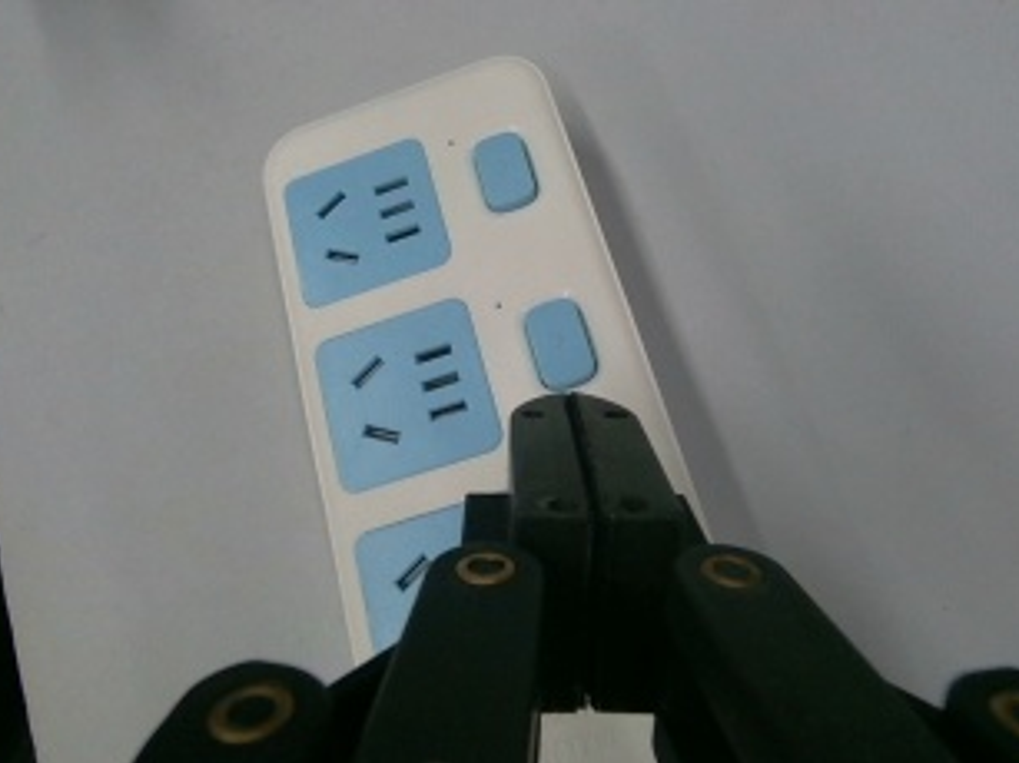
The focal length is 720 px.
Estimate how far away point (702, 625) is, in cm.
6.3
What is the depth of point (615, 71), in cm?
19.1
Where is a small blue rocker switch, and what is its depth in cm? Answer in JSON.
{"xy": [559, 343], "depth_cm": 14.1}
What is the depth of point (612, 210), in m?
0.18
